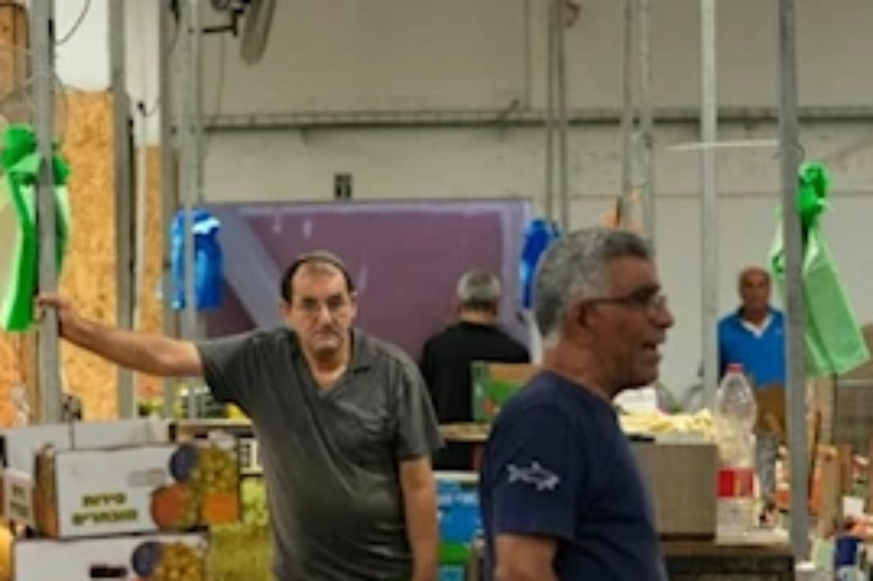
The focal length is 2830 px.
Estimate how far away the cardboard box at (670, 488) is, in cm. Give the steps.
Endpoints: (675, 439), (675, 539)
Physical span ≈ 25.0 cm
Span in the image = 539 - 439 = 100 px
Depth = focal length · physical span / span in the image = 2830 · 25.0 / 100 = 707.5 cm
